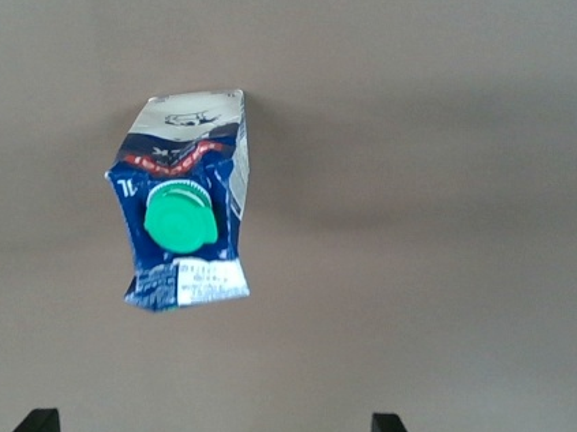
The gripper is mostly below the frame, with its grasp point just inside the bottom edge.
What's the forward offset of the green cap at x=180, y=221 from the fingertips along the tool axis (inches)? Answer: 3.5 in.
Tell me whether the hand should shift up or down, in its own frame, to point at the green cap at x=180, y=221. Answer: Up.
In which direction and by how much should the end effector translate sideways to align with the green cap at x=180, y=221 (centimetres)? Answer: 2.3 cm left.
